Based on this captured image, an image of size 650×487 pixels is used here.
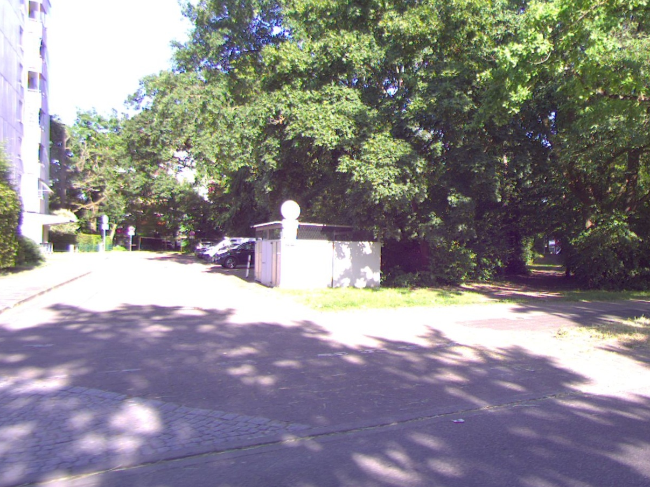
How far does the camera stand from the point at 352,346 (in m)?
7.95

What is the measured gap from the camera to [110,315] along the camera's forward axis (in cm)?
1020

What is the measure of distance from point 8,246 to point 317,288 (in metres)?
12.2

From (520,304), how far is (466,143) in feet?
19.1

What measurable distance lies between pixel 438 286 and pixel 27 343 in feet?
41.6

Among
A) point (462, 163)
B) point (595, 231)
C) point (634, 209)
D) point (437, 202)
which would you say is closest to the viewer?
point (462, 163)

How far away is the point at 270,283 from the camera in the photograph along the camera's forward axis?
17.8m

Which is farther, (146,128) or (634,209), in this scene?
(146,128)

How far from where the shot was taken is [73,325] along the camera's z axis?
9.16 metres

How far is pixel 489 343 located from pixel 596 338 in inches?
81.7

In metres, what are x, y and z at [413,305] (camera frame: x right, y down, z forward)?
(2.12, 1.41, 12.37)

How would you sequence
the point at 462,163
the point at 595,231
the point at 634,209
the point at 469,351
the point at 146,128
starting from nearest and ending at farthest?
1. the point at 469,351
2. the point at 462,163
3. the point at 595,231
4. the point at 634,209
5. the point at 146,128

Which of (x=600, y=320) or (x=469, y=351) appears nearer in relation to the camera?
(x=469, y=351)

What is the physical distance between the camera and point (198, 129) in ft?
95.4

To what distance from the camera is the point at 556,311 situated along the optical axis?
11610 mm

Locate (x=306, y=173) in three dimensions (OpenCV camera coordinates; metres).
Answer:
(-0.70, -2.70, 21.65)

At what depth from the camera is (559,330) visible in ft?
30.4

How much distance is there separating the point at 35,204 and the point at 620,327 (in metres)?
47.8

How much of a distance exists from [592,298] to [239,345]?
1106cm

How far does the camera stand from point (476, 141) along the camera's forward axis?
1603 cm

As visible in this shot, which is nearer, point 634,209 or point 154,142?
point 634,209

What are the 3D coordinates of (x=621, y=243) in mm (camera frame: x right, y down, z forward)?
(12014, -17, 20206)

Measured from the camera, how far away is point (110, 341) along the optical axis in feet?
26.3
